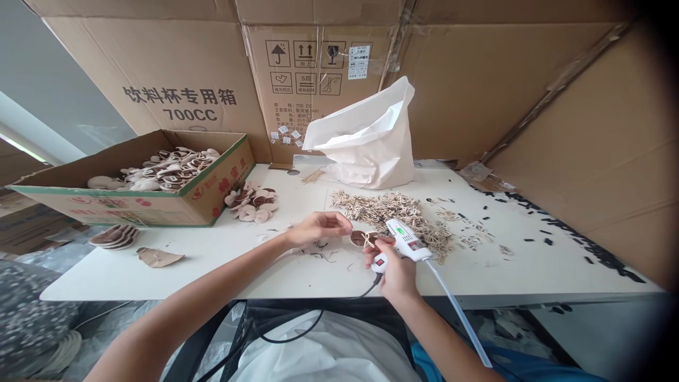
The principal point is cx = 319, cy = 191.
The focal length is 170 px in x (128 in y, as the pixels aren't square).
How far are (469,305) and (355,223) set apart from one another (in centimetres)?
103.1

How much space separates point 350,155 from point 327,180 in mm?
164

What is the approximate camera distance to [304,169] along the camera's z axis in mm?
699

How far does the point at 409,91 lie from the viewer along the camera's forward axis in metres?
0.344

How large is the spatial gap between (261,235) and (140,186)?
0.314 m

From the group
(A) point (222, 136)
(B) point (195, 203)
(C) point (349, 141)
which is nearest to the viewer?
(B) point (195, 203)

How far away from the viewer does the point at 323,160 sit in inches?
30.11

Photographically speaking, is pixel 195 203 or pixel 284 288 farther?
pixel 195 203

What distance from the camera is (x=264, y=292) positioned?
31.4cm

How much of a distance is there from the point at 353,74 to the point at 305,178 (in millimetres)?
427

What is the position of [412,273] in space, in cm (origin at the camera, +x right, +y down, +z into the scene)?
(16.3, 19.1, 29.4)

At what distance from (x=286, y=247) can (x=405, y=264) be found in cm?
21.9

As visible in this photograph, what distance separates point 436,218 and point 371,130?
0.383 meters

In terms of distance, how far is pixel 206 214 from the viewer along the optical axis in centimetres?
40.9

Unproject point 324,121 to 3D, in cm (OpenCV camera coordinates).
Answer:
(1.8, -27.6, 50.2)

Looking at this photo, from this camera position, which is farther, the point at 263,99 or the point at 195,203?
the point at 263,99

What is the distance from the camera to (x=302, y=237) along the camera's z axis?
33.2cm

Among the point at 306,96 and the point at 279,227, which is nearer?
the point at 279,227

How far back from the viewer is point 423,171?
73.3cm

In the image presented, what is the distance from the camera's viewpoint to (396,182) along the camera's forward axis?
23.78 inches

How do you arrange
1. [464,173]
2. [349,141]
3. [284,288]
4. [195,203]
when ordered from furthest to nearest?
[464,173], [349,141], [195,203], [284,288]

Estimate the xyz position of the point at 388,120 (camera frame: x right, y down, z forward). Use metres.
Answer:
(0.159, -0.214, 0.382)

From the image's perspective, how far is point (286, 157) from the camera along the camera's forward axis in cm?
70.2
